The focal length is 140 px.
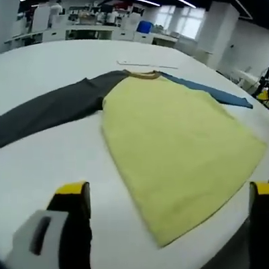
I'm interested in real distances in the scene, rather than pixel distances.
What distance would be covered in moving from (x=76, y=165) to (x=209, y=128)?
10.76 inches

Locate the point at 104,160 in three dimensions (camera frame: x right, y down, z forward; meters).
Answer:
(-0.043, 0.037, 0.197)

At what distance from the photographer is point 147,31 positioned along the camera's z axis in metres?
2.24

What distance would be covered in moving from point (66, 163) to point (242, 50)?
221.41 inches

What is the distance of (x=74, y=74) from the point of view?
14.68 inches

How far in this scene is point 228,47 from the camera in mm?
3617

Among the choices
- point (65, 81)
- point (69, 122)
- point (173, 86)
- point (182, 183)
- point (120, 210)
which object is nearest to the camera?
point (120, 210)

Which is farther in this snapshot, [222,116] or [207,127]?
[222,116]

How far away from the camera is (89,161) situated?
191 mm

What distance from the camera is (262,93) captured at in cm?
36.2

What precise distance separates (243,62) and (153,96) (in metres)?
5.22

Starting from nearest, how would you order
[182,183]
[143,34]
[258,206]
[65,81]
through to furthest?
[258,206] → [182,183] → [65,81] → [143,34]

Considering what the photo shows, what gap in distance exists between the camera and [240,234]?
0.12 meters

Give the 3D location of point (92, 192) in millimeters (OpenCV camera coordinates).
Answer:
(-55, 71, 159)

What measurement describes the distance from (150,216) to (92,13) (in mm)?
6351

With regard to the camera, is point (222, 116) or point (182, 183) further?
point (222, 116)

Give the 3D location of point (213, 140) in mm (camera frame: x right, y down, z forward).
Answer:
(162, 13, 260)

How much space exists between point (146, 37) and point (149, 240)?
2777 mm

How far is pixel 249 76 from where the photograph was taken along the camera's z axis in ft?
5.58

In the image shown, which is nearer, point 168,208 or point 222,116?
point 168,208

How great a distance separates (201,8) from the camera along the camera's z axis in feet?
11.39

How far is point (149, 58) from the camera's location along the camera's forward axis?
0.63 metres

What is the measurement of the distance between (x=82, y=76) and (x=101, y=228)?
37.9 centimetres
